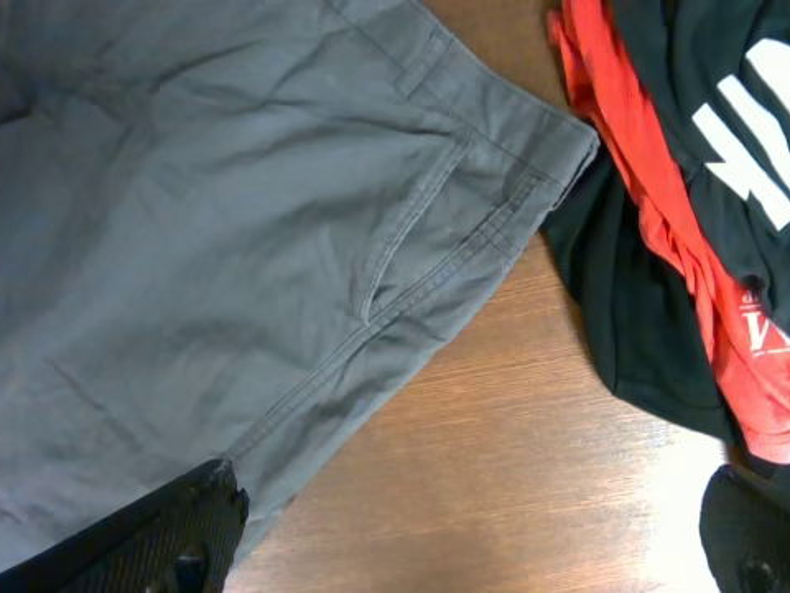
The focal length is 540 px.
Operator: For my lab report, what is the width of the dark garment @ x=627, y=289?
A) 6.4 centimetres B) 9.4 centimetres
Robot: A) 6.4 centimetres
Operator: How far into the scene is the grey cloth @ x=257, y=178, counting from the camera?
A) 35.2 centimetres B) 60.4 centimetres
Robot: A) 35.2 centimetres
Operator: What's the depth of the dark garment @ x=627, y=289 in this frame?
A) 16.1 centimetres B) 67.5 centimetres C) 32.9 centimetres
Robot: C) 32.9 centimetres
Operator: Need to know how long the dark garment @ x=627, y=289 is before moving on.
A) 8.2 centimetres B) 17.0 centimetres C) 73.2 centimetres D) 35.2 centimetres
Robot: B) 17.0 centimetres
